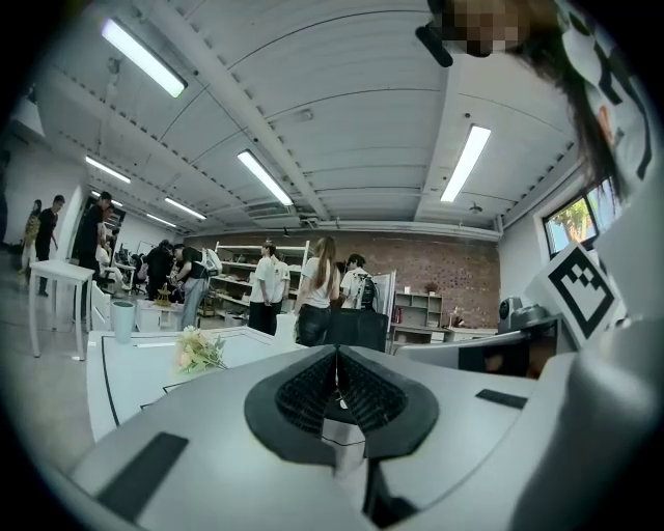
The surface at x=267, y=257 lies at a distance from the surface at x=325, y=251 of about 4.0 feet.
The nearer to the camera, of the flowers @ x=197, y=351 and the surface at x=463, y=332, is the flowers @ x=197, y=351.
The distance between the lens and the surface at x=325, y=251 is 4.7 feet.
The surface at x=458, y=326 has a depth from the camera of 7.5 feet.
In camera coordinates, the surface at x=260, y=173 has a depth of 6.0 feet.
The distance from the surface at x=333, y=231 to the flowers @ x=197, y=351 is 10.9 feet.
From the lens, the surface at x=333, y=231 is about 11.3 feet away.
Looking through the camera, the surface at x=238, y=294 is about 11.7 feet away.
